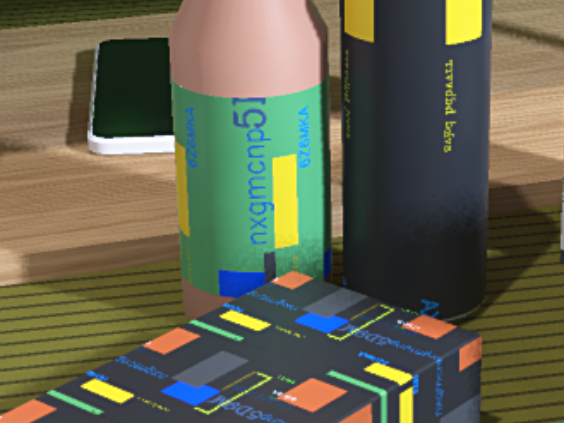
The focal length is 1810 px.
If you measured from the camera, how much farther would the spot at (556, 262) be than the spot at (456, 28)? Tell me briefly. About 3.8 inches further away.
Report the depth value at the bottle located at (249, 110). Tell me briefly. Roughly 24.4 inches from the viewpoint.
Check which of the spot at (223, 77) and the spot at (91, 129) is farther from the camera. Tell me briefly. The spot at (91, 129) is further.
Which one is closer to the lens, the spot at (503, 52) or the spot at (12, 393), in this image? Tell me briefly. The spot at (12, 393) is in front.
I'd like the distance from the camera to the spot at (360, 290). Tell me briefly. I'd estimate 25.7 inches.
